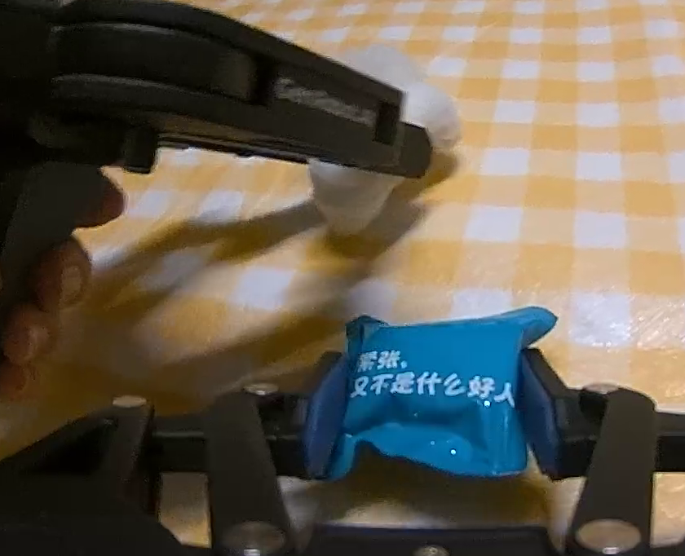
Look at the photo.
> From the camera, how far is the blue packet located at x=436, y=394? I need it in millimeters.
119mm
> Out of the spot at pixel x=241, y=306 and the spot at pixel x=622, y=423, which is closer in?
the spot at pixel x=622, y=423
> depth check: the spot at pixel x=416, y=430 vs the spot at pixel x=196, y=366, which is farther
the spot at pixel x=196, y=366
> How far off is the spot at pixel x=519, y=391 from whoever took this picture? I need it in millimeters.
119mm
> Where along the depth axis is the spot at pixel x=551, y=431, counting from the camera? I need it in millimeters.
95mm
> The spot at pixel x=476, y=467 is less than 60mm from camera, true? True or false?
false
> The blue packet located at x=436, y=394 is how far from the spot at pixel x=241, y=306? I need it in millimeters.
114mm
